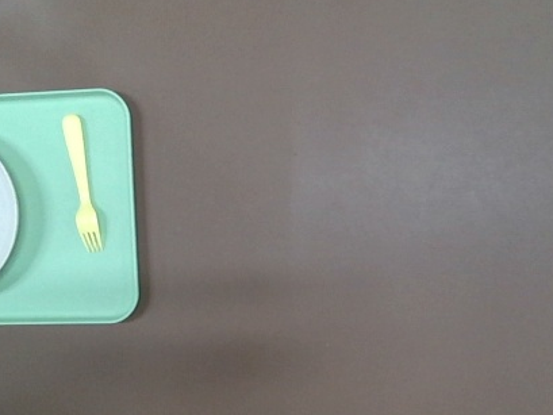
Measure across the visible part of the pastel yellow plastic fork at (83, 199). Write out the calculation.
Physical span: about 15.6 cm
Edges: (69, 116), (92, 252)
Span in the image = sqrt((92 - 69)^2 + (252 - 116)^2) = 138 px
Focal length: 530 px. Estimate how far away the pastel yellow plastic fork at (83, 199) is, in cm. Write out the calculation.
Distance from the camera = focal length * physical span / span in the image = 530 * 15.6 / 138 = 59.9 cm
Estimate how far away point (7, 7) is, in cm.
59.3
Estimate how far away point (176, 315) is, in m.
0.599
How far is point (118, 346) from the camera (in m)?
0.607
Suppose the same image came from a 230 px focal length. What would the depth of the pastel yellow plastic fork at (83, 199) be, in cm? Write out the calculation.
Distance from the camera = focal length * physical span / span in the image = 230 * 15.6 / 138 = 26.0 cm
